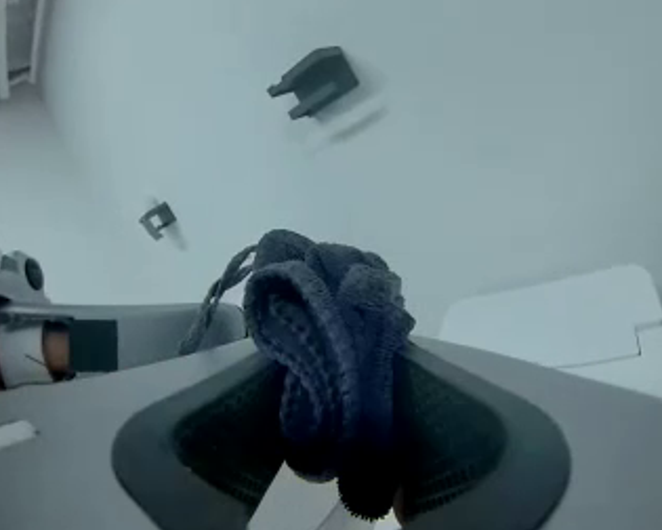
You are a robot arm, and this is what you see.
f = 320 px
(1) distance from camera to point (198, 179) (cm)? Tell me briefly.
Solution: Depth: 111.6 cm.
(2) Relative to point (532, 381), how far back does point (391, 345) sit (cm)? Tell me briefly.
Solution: Something like 2.6 cm.
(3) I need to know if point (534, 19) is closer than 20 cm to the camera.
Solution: no
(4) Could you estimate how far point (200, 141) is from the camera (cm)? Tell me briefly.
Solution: Maybe 98.7 cm.
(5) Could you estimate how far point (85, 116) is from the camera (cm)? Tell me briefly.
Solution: Estimated at 141.5 cm.
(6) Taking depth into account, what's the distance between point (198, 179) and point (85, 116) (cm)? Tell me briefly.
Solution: ~106.7 cm
